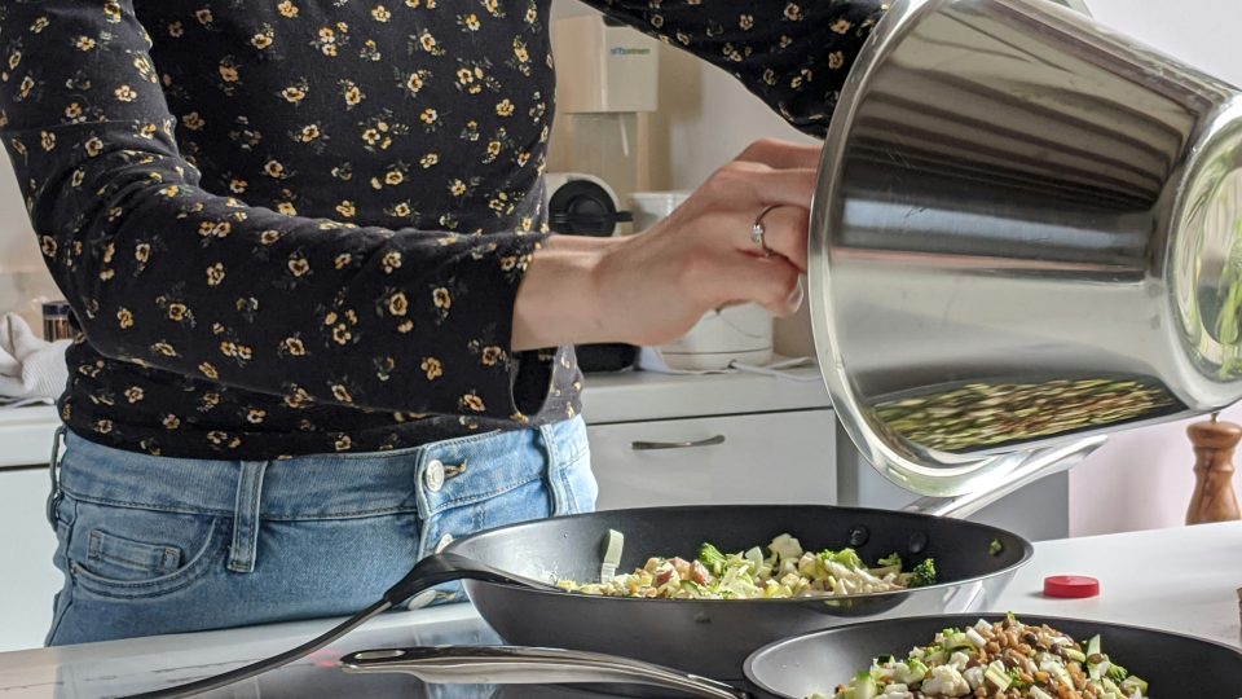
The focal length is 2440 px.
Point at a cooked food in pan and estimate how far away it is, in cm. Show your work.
Location: (760, 575)
Edges: (558, 583), (933, 570)
Size in the image = √((933 − 558)² + (583 − 570)²) = 375 px
Real size ≈ 19.4 cm
Depth = focal length × real size ÷ size in the image = 2440 × 19.4 ÷ 375 = 126.2 cm
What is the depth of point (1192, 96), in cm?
96.7
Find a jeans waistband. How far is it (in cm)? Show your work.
Location: (324, 475)
Edges: (64, 487), (584, 448)
Size in the image = √((584 − 64)² + (487 − 448)²) = 521 px
Real size ≈ 29.3 cm
Depth = focal length × real size ÷ size in the image = 2440 × 29.3 ÷ 521 = 137.2 cm
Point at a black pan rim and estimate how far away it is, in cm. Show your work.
Location: (713, 602)
Edges: (444, 550), (1034, 555)
Size in the image = √((1034 − 444)² + (555 − 550)²) = 590 px
Real size ≈ 28.7 cm
Depth = focal length × real size ÷ size in the image = 2440 × 28.7 ÷ 590 = 118.7 cm
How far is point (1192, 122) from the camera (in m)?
0.96
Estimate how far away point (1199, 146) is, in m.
0.95
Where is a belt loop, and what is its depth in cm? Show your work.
Location: (246, 517)
Edges: (239, 571), (252, 461)
Size in the image = √((252 − 239)² + (571 − 461)²) = 111 px
Real size ≈ 6.2 cm
Depth = focal length × real size ÷ size in the image = 2440 × 6.2 ÷ 111 = 136.3 cm
